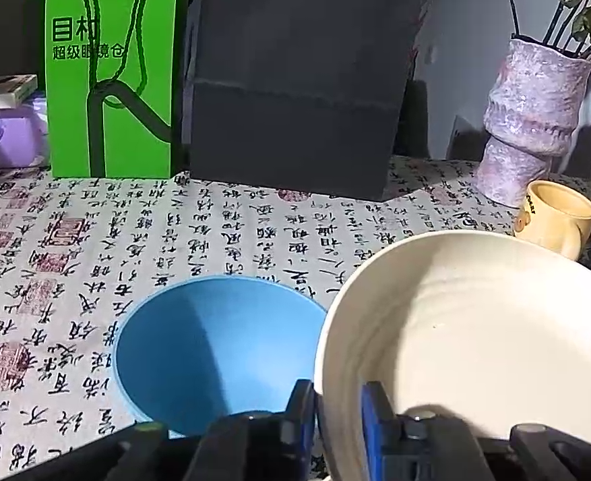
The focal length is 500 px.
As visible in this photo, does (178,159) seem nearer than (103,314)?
No

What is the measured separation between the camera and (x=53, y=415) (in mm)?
340

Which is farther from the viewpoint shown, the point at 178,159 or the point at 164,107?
the point at 178,159

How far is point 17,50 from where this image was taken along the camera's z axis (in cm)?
248.8

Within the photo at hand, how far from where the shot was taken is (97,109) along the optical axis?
623 mm

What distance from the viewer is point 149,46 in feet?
1.93

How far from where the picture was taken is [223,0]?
56.9 centimetres

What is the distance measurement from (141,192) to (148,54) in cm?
18.0

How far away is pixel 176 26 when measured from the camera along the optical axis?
58.3 centimetres

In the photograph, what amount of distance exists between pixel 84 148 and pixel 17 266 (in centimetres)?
22.3

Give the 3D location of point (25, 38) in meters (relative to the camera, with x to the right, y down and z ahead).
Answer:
(-1.644, -1.219, 2.546)

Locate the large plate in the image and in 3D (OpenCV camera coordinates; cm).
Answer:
[506,360], at (9.6, 5.4, 21.0)

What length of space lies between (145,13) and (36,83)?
24.1 centimetres

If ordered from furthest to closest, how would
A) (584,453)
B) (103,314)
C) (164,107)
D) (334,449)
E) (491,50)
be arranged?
(491,50)
(164,107)
(103,314)
(334,449)
(584,453)

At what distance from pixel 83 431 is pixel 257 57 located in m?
0.47

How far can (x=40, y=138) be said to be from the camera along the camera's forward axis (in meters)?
0.66

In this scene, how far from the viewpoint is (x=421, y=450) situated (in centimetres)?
9.6

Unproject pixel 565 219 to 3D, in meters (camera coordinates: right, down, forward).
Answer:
(0.323, -0.029, 0.545)
